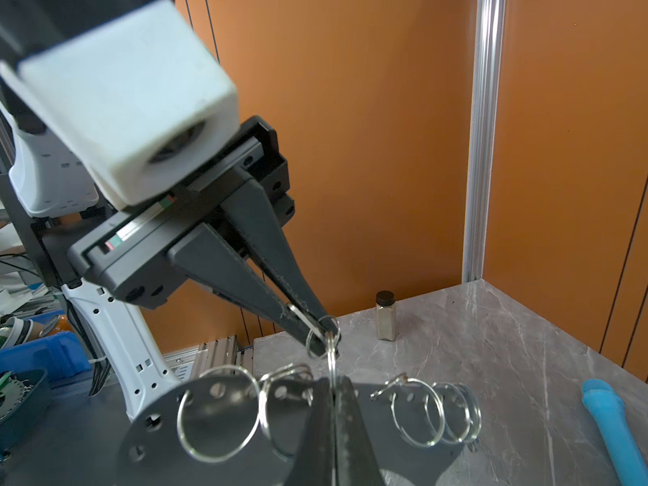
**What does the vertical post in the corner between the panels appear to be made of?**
It appears to be made of silver-coloured metal.

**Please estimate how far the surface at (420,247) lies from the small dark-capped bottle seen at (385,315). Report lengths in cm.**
25.6 centimeters

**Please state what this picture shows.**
The picture shows a robotic arm with a dark two-fingered gripper holding a metal ring above a grey marbled surface, with orange panels behind it.

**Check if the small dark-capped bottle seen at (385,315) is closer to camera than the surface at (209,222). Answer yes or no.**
No

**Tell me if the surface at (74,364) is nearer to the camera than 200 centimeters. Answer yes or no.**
Yes

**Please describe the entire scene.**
A white and dark grey robotic arm extends from the left, and its gripper meets a metal ring near the tip of another gripper at the bottom of the view. A small bottle with a dark cap and a bright blue object rest on a grey marbled surface, while several more metal rings are visible in the foreground. Orange panels enclose the area, and blue containers and assorted items are visible at the left.

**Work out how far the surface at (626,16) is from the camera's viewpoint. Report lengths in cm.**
41.0 centimeters

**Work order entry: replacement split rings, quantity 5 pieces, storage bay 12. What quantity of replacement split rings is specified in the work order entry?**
5 pieces.

